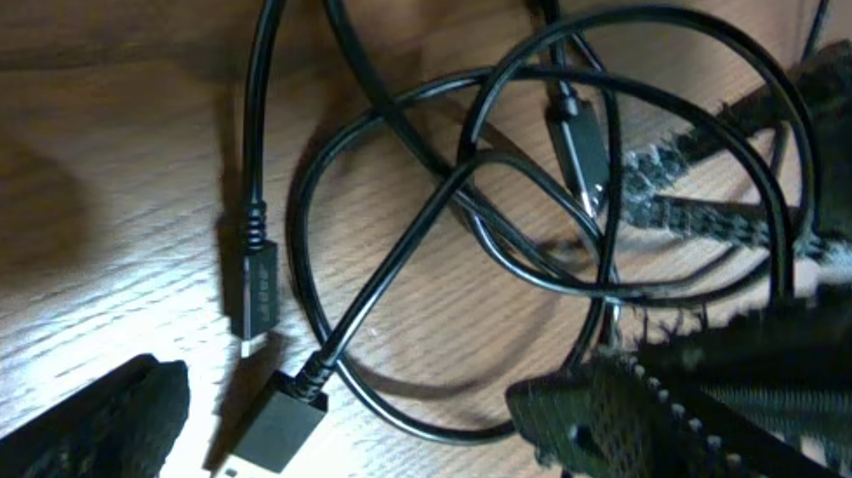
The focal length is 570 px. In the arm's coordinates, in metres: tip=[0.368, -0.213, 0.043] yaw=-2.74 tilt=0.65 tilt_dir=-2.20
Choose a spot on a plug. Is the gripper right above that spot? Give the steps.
Plug: pixel (280, 421)
Where the gripper would land: (282, 305)
Gap right in the picture: about -0.003 m
Gap up in the picture: about -0.028 m
Picture right, in the arm's axes = (cos(yaw), sin(yaw)) = (cos(-2.74), sin(-2.74)) = (-0.920, -0.391)
Picture up, in the arm's axes = (-sin(yaw), cos(yaw)) = (0.391, -0.920)
Move = gap right * picture right + gap up * picture up = -0.003 * (-0.920, -0.391) + (-0.028) * (0.391, -0.920) = (-0.008, 0.027) m
Goal = tip + move = (0.368, -0.213) + (-0.008, 0.027) = (0.360, -0.186) m
Length of the move = sqrt((-0.008)^2 + 0.027^2) = 0.028 m
Lined up (within 0.02 m)? 0.028 >= 0.02, so no
